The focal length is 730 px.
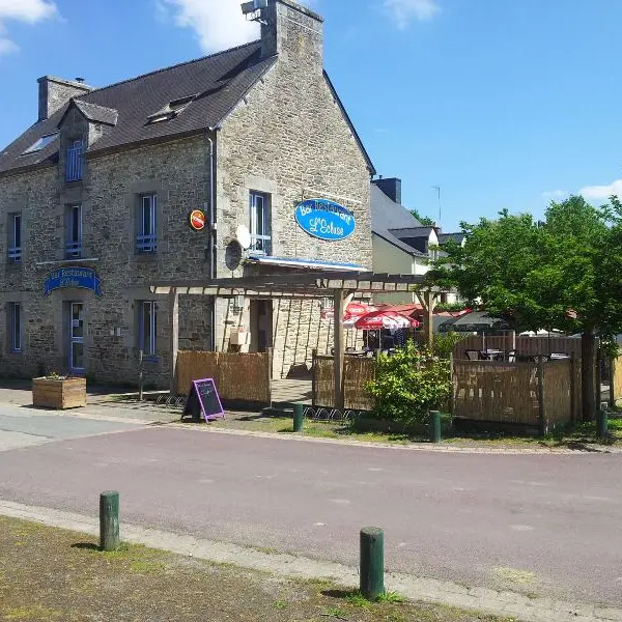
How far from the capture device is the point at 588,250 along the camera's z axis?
13641 mm

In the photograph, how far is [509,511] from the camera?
26.3 ft

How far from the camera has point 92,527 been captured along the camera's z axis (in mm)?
7492

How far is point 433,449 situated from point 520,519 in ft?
14.2

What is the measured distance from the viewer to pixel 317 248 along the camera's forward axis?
76.7 ft

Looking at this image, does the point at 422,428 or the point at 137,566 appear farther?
the point at 422,428

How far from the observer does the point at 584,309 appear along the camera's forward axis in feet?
42.5

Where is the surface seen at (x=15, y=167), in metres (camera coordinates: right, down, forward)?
(-10.33, -5.01, 25.50)

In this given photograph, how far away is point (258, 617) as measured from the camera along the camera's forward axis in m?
5.07

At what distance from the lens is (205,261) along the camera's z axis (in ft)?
65.2

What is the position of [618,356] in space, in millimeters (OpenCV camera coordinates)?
(7057, 1035, 16781)

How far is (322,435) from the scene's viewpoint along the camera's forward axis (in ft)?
44.2

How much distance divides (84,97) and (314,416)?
65.3 feet

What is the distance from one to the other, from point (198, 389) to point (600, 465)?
8285mm

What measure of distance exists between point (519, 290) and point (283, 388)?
753 cm

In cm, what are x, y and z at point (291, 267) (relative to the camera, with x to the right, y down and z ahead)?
(-57, -127, 2158)

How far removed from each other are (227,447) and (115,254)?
37.1 feet

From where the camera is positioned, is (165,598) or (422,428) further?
(422,428)

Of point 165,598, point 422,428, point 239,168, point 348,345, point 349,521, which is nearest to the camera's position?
point 165,598

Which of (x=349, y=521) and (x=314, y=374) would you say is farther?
(x=314, y=374)

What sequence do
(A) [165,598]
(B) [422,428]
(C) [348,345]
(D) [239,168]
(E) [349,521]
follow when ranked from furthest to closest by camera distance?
(C) [348,345], (D) [239,168], (B) [422,428], (E) [349,521], (A) [165,598]

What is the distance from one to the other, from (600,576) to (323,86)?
67.3 feet

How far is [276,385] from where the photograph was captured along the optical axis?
67.4 ft
